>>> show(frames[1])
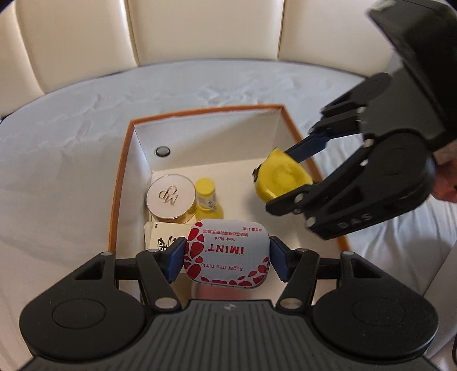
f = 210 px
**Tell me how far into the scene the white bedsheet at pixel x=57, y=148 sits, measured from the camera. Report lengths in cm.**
Approx. 39.4 cm.

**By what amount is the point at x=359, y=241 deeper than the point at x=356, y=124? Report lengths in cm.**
Approx. 12.3 cm.

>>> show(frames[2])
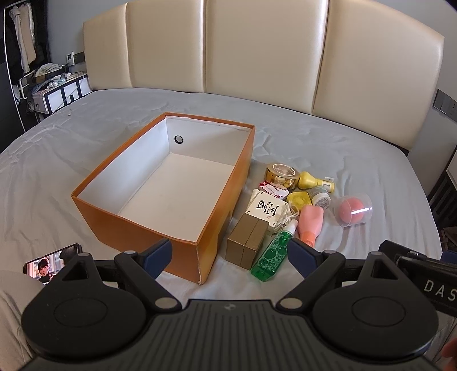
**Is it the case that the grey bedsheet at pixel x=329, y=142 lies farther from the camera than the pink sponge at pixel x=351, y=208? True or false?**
True.

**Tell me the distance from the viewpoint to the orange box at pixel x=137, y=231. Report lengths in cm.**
Approx. 24.3 cm.

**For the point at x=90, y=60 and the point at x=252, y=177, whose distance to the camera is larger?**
The point at x=90, y=60.

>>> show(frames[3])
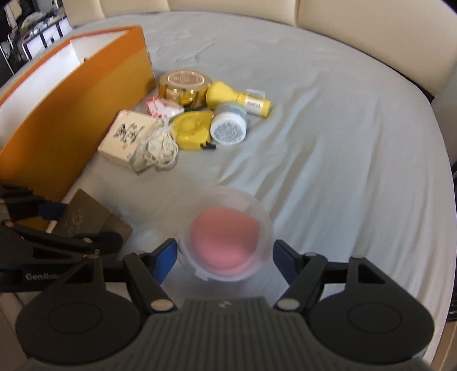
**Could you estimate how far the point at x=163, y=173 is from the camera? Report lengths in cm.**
Approx. 22.3 cm.

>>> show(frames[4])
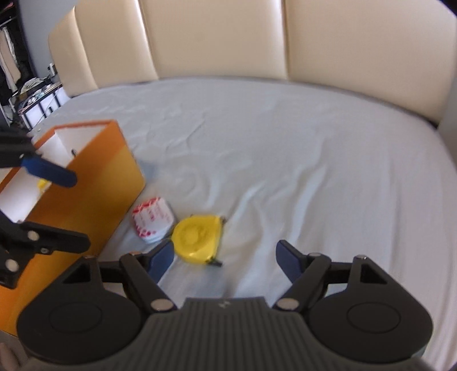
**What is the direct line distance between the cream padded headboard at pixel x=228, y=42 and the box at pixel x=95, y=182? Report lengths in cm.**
Approx. 50.2 cm.

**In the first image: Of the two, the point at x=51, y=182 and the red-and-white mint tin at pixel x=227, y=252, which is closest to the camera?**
The red-and-white mint tin at pixel x=227, y=252.

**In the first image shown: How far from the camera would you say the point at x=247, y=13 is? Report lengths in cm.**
Approx. 45.5 cm.

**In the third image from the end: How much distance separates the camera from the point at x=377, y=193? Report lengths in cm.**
Approx. 44.1 cm.

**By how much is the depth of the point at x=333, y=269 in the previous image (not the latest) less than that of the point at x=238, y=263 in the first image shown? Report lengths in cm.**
5.3 cm.

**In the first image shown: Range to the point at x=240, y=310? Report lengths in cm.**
Approx. 5.9 cm.

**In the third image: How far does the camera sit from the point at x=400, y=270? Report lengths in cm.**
Approx. 15.6 cm.

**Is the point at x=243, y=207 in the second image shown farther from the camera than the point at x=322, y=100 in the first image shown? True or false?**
False.

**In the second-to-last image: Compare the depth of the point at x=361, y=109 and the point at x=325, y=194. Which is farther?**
The point at x=361, y=109.

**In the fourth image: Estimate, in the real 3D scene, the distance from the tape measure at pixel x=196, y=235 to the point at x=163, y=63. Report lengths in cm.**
Approx. 64.9 cm.

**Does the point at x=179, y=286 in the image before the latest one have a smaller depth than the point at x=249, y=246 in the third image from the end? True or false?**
True.

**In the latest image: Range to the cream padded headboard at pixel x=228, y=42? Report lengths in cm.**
Approx. 47.7 cm.

